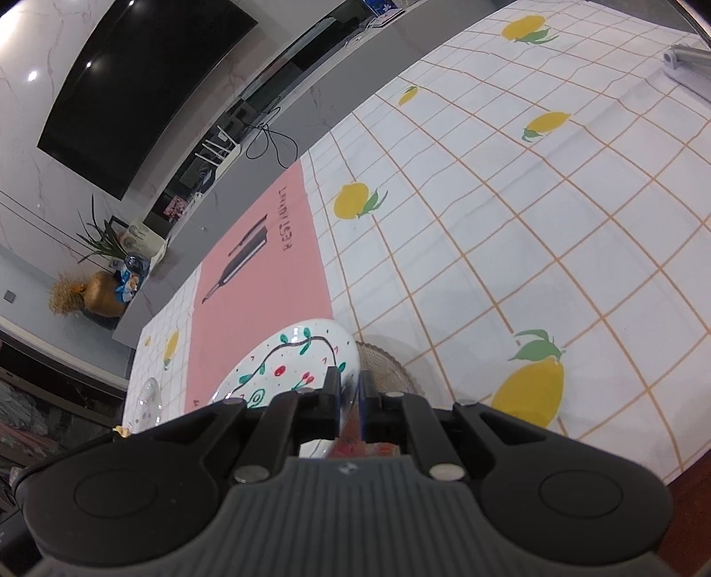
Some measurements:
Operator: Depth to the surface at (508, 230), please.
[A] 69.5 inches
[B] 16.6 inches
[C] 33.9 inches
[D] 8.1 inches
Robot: [D]
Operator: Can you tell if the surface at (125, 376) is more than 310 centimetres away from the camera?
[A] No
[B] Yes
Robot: [A]
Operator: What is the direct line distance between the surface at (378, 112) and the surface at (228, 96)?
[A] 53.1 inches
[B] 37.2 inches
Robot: [A]
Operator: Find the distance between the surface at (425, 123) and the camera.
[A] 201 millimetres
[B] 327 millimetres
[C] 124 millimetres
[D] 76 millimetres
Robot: [B]
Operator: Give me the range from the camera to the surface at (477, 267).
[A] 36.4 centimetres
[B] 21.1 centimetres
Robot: [B]
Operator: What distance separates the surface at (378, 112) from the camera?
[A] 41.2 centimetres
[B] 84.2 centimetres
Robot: [A]
